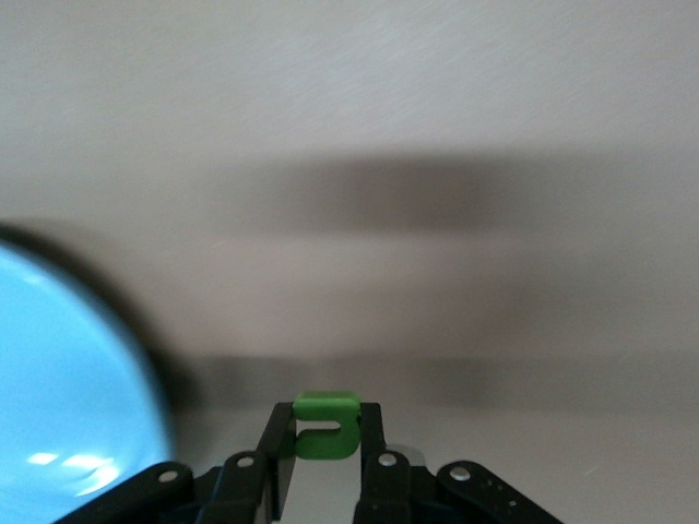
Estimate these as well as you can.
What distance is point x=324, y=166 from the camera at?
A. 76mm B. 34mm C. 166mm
C.
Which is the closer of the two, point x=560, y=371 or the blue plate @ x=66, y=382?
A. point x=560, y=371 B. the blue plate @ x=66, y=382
A.
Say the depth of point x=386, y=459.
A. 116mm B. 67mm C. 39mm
A.
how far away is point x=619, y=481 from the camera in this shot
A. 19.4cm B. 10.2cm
A.
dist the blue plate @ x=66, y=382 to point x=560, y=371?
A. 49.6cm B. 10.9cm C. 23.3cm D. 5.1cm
C.
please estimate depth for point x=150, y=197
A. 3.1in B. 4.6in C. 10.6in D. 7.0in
D.
